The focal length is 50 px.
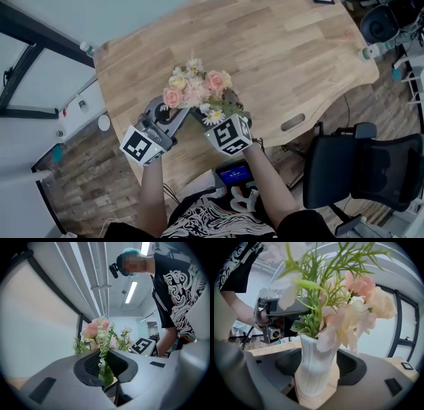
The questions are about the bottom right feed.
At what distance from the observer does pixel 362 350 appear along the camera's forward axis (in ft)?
2.06

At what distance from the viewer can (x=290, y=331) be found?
0.427 ft

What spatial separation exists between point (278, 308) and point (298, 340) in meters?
0.52

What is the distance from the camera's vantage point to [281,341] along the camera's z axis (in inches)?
54.71

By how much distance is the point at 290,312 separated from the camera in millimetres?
70

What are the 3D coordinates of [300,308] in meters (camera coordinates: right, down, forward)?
(-0.028, -0.024, 0.070)

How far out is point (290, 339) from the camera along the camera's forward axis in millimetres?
1578

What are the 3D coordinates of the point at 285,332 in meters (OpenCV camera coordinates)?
(-0.098, 0.022, 0.125)

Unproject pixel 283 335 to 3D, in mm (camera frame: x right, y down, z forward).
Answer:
(-106, 31, 126)

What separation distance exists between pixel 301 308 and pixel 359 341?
3.202ft

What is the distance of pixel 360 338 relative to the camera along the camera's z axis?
0.67m

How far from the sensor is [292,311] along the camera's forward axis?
0.229 feet

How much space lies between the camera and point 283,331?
0.12 metres
